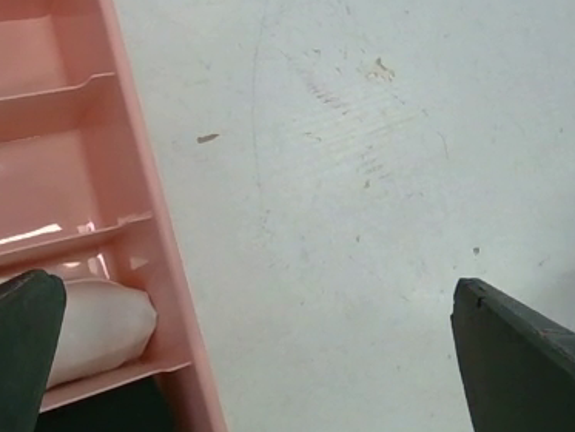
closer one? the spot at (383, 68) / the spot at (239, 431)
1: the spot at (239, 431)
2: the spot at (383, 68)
1
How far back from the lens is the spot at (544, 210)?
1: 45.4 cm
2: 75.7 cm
1
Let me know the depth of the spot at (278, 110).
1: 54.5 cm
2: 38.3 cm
2
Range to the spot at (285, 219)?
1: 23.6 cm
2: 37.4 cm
2
